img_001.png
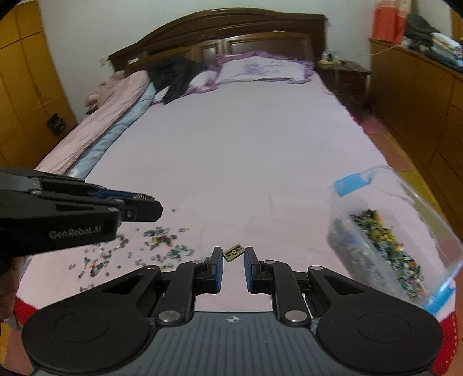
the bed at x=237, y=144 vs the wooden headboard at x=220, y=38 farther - The wooden headboard
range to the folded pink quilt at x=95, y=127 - 993 mm
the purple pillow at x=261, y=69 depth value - 1384 mm
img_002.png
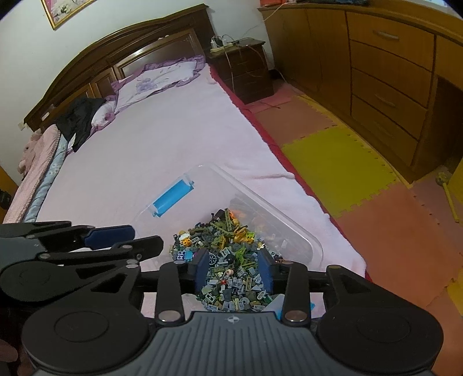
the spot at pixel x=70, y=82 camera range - 1306 mm
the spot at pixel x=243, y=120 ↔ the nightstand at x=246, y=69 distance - 1001 mm
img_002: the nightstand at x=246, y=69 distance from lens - 1401 mm
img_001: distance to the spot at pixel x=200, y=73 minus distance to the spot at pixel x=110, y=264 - 936 mm
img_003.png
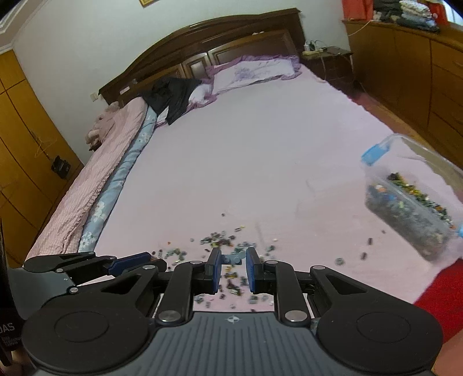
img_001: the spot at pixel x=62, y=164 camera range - 758 mm
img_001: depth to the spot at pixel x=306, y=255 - 418 mm
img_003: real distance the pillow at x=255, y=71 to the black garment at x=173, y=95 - 658 mm
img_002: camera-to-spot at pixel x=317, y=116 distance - 1315 mm
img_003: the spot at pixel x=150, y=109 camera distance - 1540 mm
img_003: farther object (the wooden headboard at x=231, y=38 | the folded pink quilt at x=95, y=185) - The wooden headboard
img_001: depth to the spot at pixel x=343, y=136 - 714 mm
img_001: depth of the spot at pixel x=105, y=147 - 1002 mm
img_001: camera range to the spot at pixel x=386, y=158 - 1230 mm
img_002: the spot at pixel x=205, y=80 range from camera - 1127 mm
